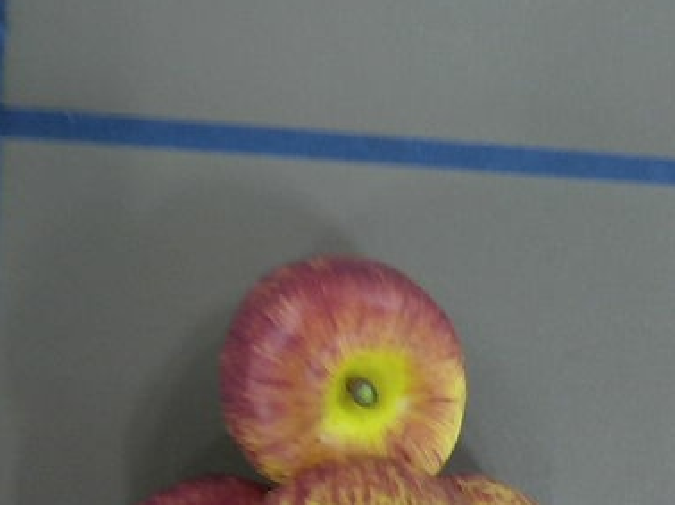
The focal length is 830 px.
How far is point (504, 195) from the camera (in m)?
0.289
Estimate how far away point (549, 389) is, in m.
0.291
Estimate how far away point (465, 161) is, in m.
0.286
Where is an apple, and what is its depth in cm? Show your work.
Location: (340, 357)
Edges: (222, 373), (461, 359)
Apparent size = √((461 - 222)² + (373 - 359)²) = 239 px
Actual size ≈ 6.7 cm
Depth = focal length · actual size / apparent size = 830 · 6.7 / 239 = 23.3 cm
